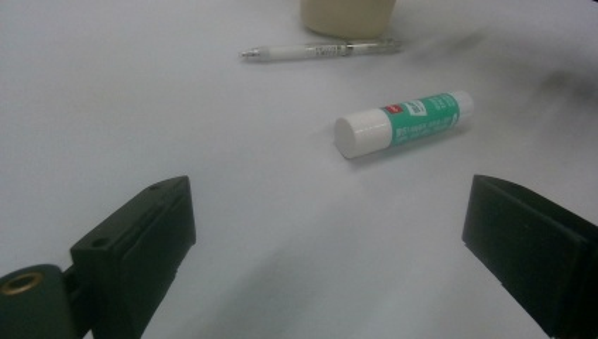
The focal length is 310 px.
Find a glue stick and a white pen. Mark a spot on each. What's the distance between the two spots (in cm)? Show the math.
Glue stick: pixel (373, 130), depth ≈ 17.8 cm
White pen: pixel (320, 50), depth ≈ 25.5 cm
Gap across the image ≈ 8.1 cm
Depth gap = 25.5 - 17.8 = 7.7 cm
Distance = √(gap across the image² + depth gap²) = √(8.1² + 7.7²) = 11.2 cm
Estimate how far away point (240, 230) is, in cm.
15.4
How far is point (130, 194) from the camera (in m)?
0.160
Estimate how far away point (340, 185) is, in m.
0.179
